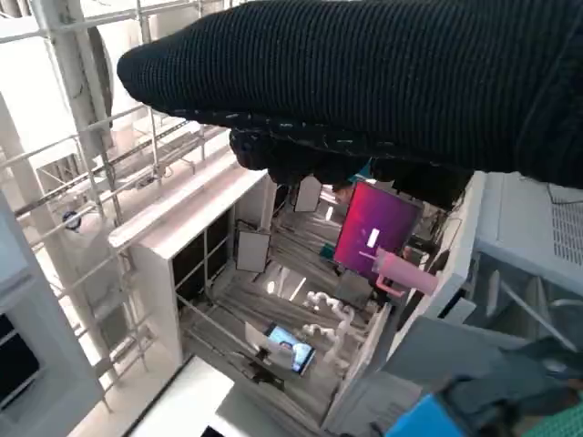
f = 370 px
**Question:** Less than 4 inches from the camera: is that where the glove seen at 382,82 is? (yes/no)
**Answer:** Yes

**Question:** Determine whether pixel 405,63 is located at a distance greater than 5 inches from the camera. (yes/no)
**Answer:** No

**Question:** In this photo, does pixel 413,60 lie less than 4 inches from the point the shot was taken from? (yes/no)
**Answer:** Yes

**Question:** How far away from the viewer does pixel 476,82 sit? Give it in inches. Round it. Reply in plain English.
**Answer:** About 2 inches from the camera.

